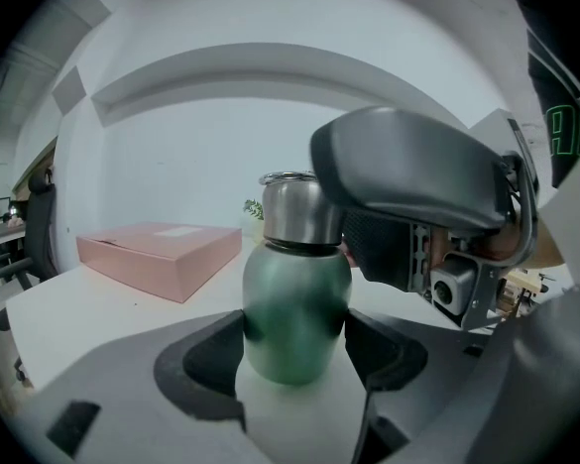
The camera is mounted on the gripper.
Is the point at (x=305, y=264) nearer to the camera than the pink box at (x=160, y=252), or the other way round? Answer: The point at (x=305, y=264).
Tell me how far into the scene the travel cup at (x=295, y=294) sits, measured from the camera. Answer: Approx. 6.3 centimeters.
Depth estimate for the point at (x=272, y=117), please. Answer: Approx. 50.7 centimeters.
